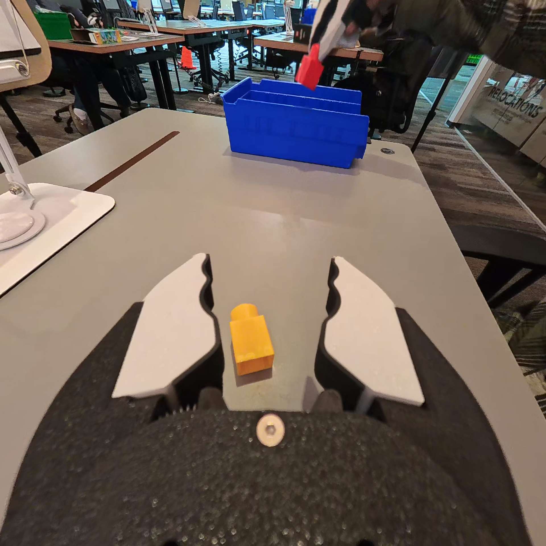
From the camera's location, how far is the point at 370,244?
334 millimetres

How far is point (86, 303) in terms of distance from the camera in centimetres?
23.9

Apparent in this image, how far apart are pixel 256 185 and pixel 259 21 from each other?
5674 millimetres

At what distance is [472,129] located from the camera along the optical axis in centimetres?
314.9

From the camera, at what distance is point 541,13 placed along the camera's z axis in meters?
0.293

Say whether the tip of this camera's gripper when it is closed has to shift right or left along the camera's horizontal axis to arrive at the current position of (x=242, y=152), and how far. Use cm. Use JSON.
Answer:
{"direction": "left", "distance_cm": 6.8}

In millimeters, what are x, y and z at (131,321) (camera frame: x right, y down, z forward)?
(-49, 17, 79)

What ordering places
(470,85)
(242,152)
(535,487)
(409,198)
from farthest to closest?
(470,85) > (242,152) > (409,198) > (535,487)

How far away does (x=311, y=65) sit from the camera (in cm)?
40.5

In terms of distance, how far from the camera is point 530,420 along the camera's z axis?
0.638ft

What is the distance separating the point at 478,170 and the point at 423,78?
4.538 feet

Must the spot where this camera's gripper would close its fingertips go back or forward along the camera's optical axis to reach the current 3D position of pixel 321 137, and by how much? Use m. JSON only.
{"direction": "forward", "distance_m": 0.310}

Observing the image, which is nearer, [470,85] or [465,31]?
[465,31]

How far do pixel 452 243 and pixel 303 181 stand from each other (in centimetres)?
27.2

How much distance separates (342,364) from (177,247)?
0.285 metres

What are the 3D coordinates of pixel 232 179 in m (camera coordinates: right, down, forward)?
(-0.077, -0.176, 0.433)

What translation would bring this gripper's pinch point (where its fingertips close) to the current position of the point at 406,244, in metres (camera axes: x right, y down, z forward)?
(0.198, -0.033, 0.196)

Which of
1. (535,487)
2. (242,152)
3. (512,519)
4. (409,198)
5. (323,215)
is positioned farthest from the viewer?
(242,152)

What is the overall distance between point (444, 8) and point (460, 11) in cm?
2.3

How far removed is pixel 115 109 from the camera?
2.806 metres

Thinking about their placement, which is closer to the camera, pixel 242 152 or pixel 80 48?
pixel 242 152

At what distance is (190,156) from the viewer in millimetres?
486

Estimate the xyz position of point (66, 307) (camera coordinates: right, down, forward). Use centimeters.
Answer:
(-21.2, 3.5, 23.5)

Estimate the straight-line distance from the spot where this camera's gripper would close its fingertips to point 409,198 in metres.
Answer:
0.402

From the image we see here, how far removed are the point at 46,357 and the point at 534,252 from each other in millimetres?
724

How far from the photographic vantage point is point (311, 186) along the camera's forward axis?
0.438 meters

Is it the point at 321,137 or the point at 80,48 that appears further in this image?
the point at 80,48
